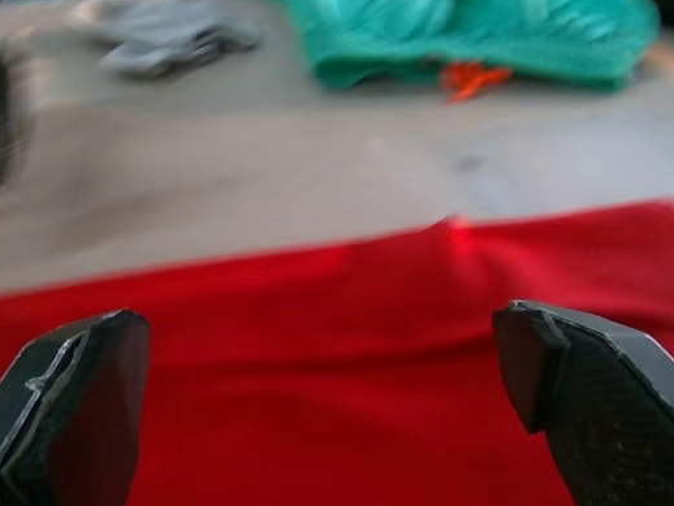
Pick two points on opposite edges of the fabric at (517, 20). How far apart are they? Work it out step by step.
Actual span: about 26.2 cm
Endpoints: (293, 20), (656, 20)
Span in the image = 656 - 293 = 363 px
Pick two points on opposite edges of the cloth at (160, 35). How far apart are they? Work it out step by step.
Actual span: about 15.2 cm
Endpoints: (90, 35), (258, 35)
Span in the image = 258 - 90 = 168 px
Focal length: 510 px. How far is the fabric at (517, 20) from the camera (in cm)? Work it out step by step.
Distance = focal length * actual span / span in the image = 510 * 26.2 / 363 = 36.8 cm
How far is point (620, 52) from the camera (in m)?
0.345
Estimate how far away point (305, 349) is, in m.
0.191
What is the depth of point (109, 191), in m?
0.272
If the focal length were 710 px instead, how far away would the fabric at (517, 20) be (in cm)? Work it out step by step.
Distance = focal length * actual span / span in the image = 710 * 26.2 / 363 = 51.2 cm
